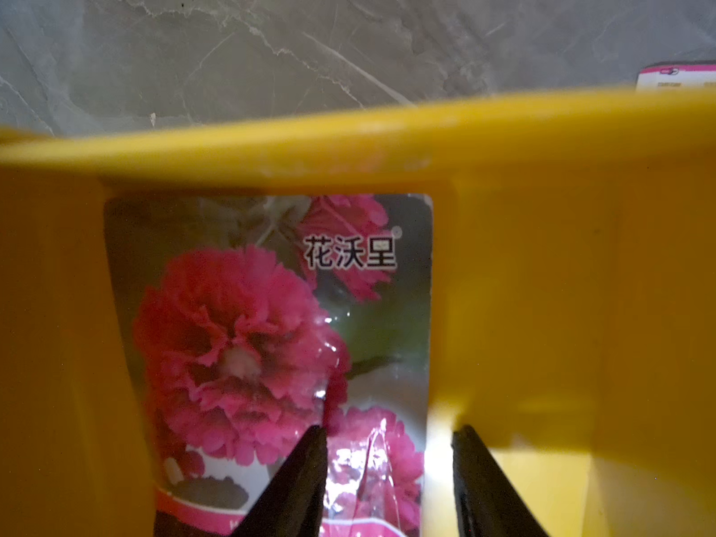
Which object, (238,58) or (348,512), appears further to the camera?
(238,58)

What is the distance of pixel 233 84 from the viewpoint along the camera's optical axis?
26.6 centimetres

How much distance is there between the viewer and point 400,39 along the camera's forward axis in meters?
0.22

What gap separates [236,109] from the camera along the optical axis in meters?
0.27

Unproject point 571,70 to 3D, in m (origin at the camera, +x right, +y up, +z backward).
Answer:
(0.142, 0.122, -0.189)

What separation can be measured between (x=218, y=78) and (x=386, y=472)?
0.30 meters

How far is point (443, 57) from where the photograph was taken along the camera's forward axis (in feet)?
0.69

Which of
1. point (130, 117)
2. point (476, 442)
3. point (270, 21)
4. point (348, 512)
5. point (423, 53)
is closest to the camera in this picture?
point (476, 442)

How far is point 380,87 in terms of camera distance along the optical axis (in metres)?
0.23

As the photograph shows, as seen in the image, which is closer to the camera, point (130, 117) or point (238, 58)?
point (238, 58)

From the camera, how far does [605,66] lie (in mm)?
182

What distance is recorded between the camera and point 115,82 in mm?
303

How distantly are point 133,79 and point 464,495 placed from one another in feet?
1.27

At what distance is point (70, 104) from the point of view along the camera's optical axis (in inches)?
12.73

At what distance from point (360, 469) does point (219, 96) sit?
290 millimetres

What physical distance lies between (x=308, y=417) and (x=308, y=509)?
0.078 ft

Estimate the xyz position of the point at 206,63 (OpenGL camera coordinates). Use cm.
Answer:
(-12.9, 16.4, -27.1)
